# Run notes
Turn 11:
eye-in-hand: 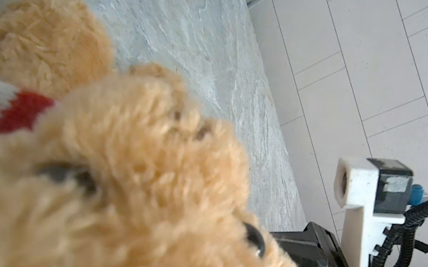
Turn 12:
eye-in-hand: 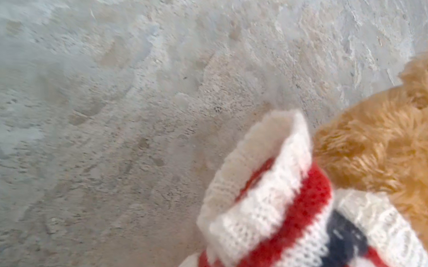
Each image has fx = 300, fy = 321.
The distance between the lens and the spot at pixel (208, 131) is 21 centimeters.
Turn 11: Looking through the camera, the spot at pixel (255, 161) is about 52 centimeters away.
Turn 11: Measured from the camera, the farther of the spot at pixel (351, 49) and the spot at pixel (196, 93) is the spot at pixel (351, 49).
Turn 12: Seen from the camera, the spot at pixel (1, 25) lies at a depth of 18 centimeters.
